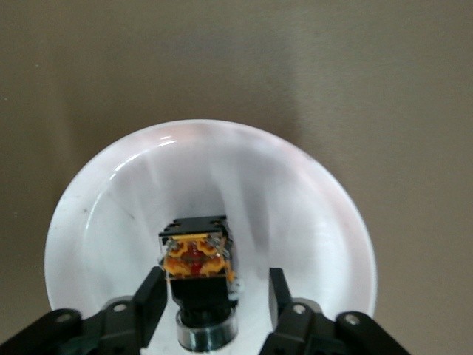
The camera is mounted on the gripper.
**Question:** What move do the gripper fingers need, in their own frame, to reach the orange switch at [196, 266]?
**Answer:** 1.1 cm left, 1.6 cm up, 1.5 cm back

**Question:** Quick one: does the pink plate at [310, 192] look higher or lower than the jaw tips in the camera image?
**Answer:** higher

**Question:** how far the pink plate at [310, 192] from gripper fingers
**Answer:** 7.3 cm

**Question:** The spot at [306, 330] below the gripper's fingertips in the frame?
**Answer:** yes

